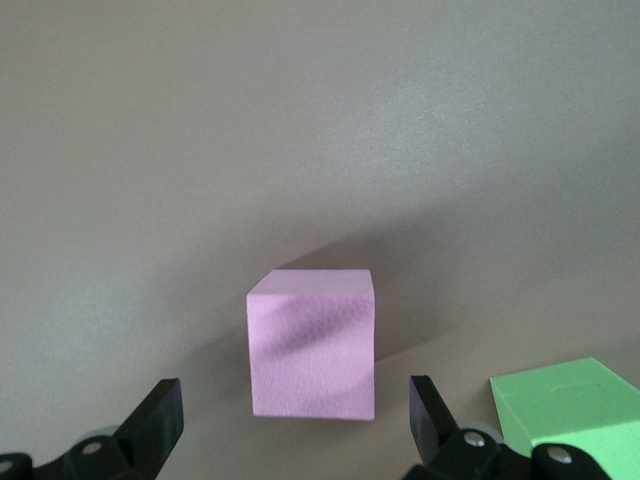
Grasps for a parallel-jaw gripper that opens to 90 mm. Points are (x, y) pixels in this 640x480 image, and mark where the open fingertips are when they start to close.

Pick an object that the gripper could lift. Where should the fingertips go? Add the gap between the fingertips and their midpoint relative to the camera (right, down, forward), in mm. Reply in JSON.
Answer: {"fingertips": [[244, 333], [392, 335]], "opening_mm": 80, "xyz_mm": [-3, 50, 206]}

